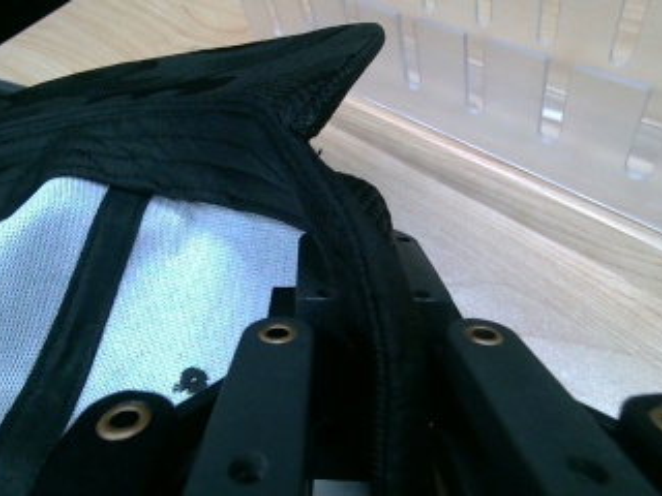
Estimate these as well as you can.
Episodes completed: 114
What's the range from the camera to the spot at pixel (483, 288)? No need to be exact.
20 centimeters

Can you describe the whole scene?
A black gripper is holding the edge of a black and white cap above a light wood-grain surface. A clear plastic piece with rows of slots stands behind it.

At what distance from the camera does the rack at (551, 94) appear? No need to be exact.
19 centimeters

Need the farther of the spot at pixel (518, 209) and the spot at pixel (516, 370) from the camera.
the spot at pixel (518, 209)

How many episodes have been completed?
114 episodes have been completed.

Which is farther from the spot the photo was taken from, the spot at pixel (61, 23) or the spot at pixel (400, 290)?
the spot at pixel (61, 23)

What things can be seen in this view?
In view are a black and white cap, black gripper fingers, a clear slotted plastic piece and a light wood-grain surface.

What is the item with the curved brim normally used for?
It is a cap, normally worn on the head to shade the face from the sun.

